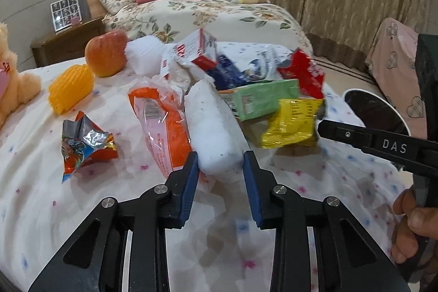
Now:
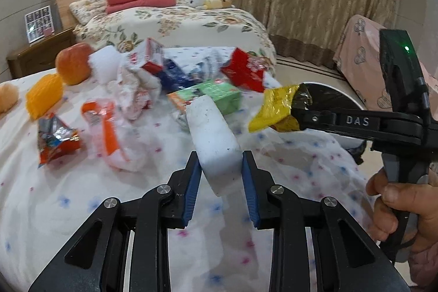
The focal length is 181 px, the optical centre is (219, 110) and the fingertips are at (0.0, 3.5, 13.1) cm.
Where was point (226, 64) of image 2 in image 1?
[285, 65]
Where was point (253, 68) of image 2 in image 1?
[314, 72]
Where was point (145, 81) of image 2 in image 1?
[198, 79]
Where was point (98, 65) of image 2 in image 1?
[136, 55]
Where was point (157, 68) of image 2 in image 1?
[210, 64]
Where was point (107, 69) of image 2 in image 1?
[148, 61]
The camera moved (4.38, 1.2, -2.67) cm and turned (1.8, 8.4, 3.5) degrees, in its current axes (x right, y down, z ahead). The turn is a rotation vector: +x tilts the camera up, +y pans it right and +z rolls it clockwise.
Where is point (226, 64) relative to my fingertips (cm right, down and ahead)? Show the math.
In image 1: (285, 65)
Lens distortion: too large to triangulate
Depth by eye: about 28.2 cm
Right of the camera = (x - centre x) * depth / focal length = (226 - 219) * 28.2 / 181 = 1.1 cm
Down from the camera = (y - centre y) * depth / focal length = (64 - 110) * 28.2 / 181 = -7.2 cm
From the fingertips = (right, down, depth) - fingertips = (1.1, -7.2, 28.2) - (0.0, 3.5, 13.1) = (1.1, -10.7, 15.1) cm
If I closed now, would that point be between the fingertips? no
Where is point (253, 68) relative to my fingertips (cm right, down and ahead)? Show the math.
In image 1: (314, 72)
Lens distortion: too large to triangulate
Depth by eye: about 27.8 cm
Right of the camera: about 5.4 cm
Down from the camera: about -6.7 cm
From the fingertips = (right, down, depth) - fingertips = (5.4, -6.7, 27.8) - (0.0, 3.5, 13.1) = (5.4, -10.2, 14.7) cm
If I closed now, would that point be between the fingertips? no
